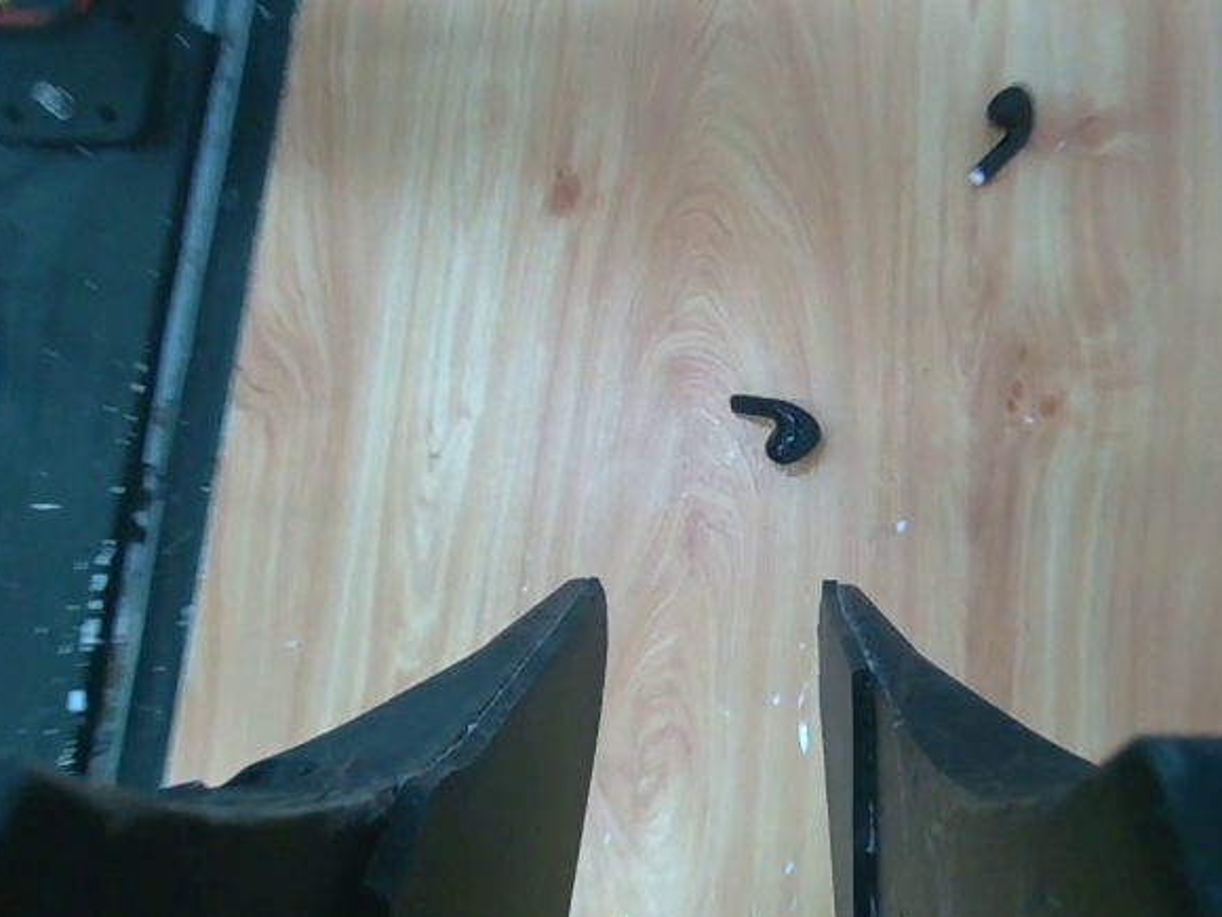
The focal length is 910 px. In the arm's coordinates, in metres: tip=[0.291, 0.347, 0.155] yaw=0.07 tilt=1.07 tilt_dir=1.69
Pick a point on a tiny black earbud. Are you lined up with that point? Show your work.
Tiny black earbud: at (1010, 106)
Going straight down, the gripper lands at: (760, 641)
Gap right in the picture: about 0.083 m
Gap up in the picture: about 0.170 m
Picture right, in the arm's axes = (cos(yaw), sin(yaw)) = (cos(0.07), sin(0.07)) = (0.998, 0.070)
Picture up, in the arm's axes = (-sin(yaw), cos(yaw)) = (-0.070, 0.998)
Move = gap right * picture right + gap up * picture up = 0.083 * (0.998, 0.070) + 0.170 * (-0.070, 0.998) = (0.071, 0.175) m
Target = tip + move = (0.291, 0.347) + (0.071, 0.175) = (0.362, 0.522) m
Length of the move = sqrt(0.071^2 + 0.175^2) = 0.189 m
Lined up (within 0.02 m)? 0.189 >= 0.02, so no
